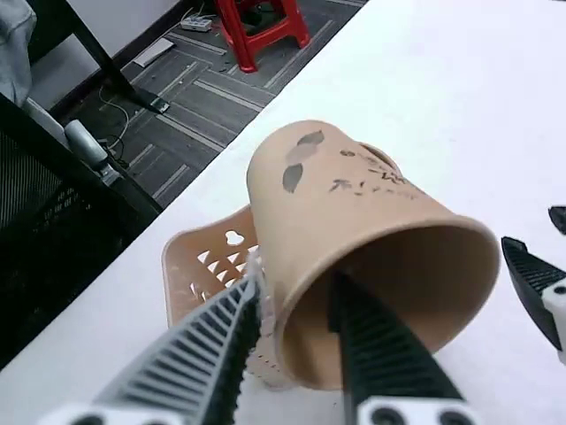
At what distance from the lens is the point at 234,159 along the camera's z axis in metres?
0.419

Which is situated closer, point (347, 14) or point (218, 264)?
point (218, 264)

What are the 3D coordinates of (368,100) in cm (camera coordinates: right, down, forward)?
(9.6, -11.0, 40.9)

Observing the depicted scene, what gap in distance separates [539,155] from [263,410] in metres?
0.308

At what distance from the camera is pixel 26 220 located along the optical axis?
0.584 meters

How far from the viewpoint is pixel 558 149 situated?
0.340 meters

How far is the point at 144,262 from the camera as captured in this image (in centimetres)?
39.3

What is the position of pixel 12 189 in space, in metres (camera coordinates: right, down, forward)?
(-0.357, -0.026, 0.551)

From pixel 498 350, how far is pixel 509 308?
0.105 feet

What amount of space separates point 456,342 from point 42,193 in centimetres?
56.5

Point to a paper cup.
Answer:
[372,221]

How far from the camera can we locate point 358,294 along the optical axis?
0.120 m

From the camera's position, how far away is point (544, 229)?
1.034 ft

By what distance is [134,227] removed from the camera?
0.723 meters

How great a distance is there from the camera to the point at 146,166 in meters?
1.490

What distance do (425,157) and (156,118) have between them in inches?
55.30

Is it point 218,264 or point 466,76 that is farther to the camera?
point 466,76

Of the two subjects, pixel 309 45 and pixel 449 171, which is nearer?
pixel 449 171
